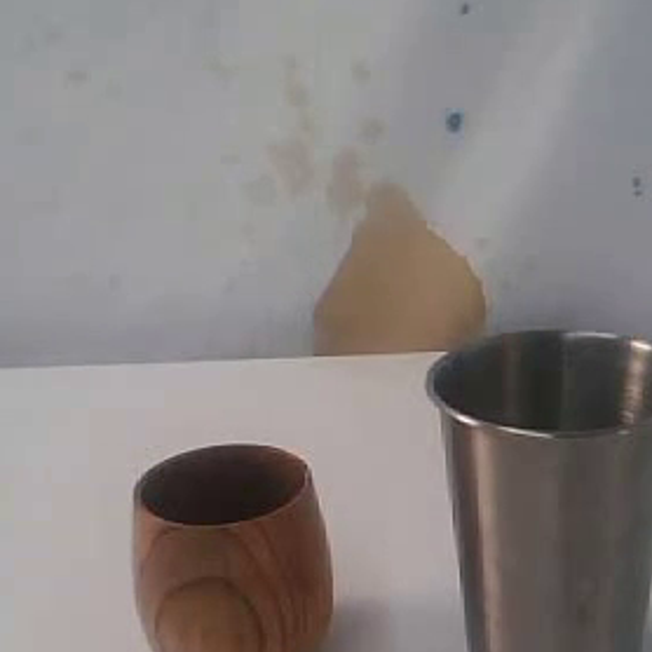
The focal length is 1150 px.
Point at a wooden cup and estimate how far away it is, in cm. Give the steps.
Location: (228, 531)
Endpoints: (134, 567), (329, 567)
Apparent size = 329 - 134 = 195 px
Real size: about 6.7 cm
Depth = focal length * real size / apparent size = 1150 * 6.7 / 195 = 39.5 cm
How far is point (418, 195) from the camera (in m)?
0.682
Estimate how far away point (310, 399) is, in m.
0.662
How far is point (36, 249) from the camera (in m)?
0.702
